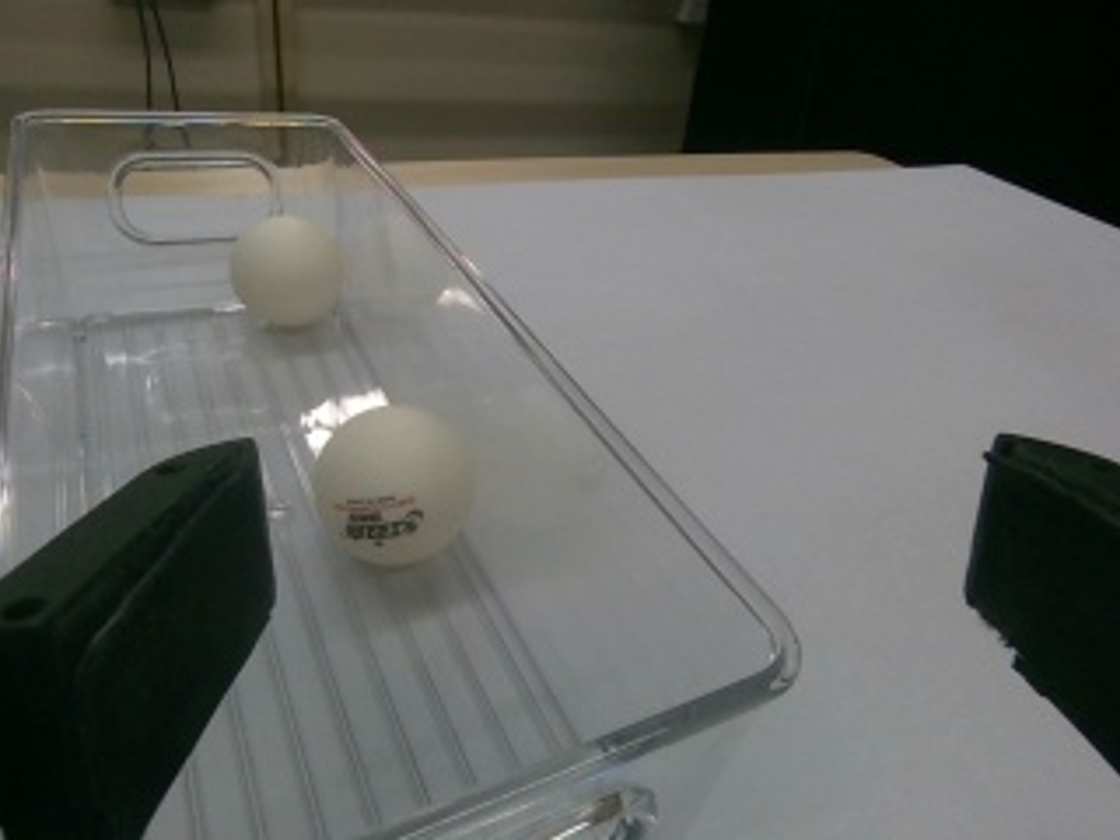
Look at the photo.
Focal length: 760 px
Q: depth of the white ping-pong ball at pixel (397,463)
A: 176 millimetres
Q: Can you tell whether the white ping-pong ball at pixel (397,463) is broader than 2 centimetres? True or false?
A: true
